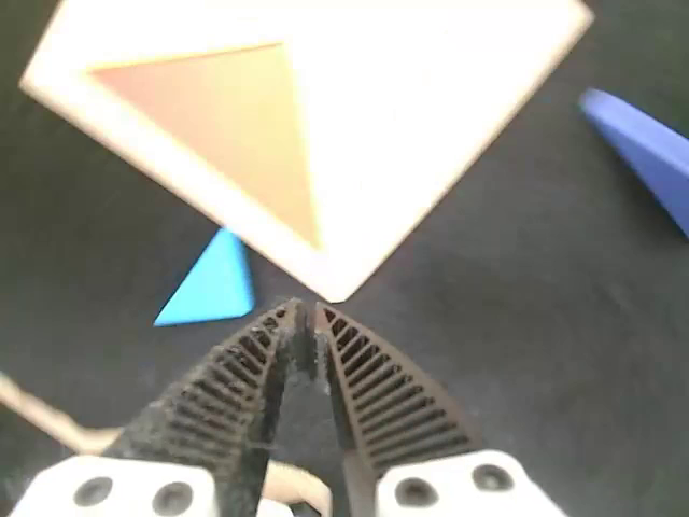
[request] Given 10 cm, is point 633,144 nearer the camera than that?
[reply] No
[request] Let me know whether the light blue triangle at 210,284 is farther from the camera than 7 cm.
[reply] Yes
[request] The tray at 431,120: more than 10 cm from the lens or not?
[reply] Yes
